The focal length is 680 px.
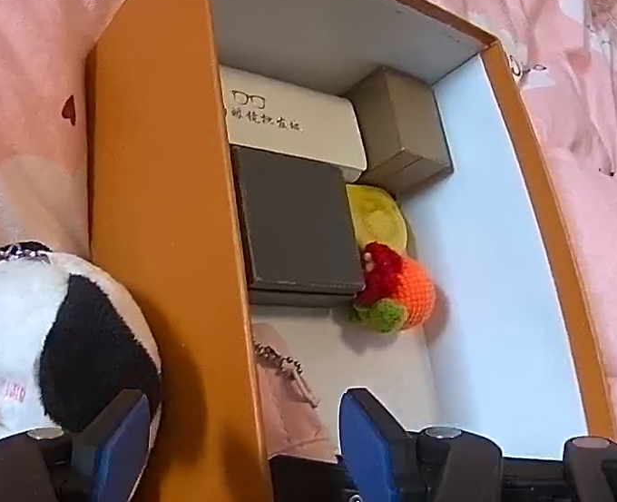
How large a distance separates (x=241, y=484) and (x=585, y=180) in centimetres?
39.5

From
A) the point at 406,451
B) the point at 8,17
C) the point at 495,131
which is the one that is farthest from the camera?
the point at 495,131

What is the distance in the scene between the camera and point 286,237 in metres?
0.340

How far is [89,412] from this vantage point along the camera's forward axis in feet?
0.585

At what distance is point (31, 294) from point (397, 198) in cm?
29.9

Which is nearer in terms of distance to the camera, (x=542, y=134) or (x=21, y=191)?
(x=21, y=191)

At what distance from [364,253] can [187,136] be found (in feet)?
0.542

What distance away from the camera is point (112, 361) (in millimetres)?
184

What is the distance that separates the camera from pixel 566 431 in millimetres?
346

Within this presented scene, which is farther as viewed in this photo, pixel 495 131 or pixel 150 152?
pixel 495 131

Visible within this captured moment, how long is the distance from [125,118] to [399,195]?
0.217 metres

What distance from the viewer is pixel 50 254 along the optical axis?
0.689 feet

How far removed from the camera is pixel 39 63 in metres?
0.287

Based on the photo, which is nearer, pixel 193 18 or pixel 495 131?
pixel 193 18

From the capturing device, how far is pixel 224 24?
1.124ft

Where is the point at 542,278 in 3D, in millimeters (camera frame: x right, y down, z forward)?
(133, 15, 371)

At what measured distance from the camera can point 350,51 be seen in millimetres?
389

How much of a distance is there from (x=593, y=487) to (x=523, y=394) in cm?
30.2

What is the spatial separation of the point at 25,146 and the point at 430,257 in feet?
0.852

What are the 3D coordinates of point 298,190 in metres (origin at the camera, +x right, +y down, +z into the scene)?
(-0.005, -0.032, 0.359)

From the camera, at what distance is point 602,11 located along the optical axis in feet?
3.788

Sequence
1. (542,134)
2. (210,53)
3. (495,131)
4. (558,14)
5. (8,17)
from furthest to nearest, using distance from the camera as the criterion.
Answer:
(558,14) → (542,134) → (495,131) → (8,17) → (210,53)

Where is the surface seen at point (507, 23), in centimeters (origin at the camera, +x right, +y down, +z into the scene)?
(23.3, -26.0, 73.1)
